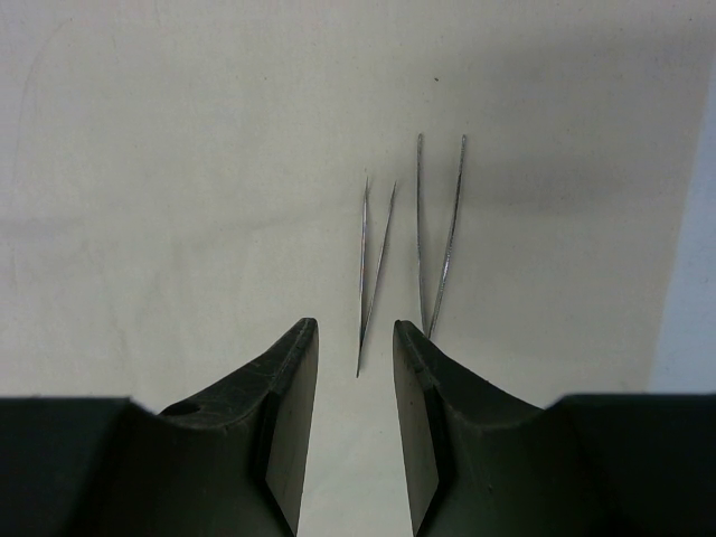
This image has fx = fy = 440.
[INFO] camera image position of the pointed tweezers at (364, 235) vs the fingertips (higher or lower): higher
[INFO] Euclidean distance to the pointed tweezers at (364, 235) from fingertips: 88 mm
